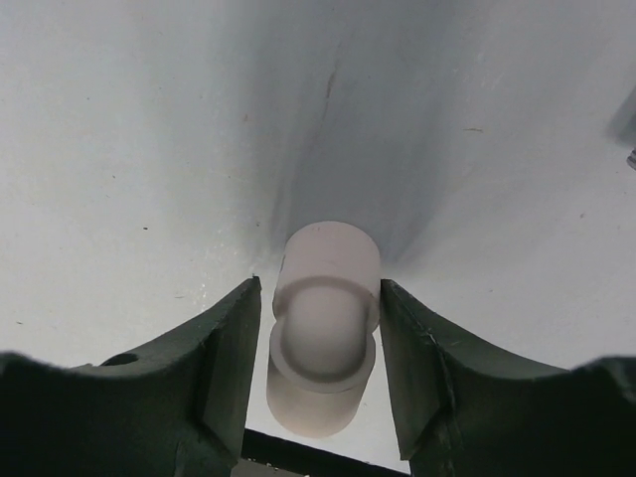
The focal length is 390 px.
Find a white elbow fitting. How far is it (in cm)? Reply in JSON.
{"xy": [328, 287], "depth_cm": 12.0}
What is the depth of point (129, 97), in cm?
12.1
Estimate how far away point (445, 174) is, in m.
0.128
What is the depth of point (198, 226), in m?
0.151
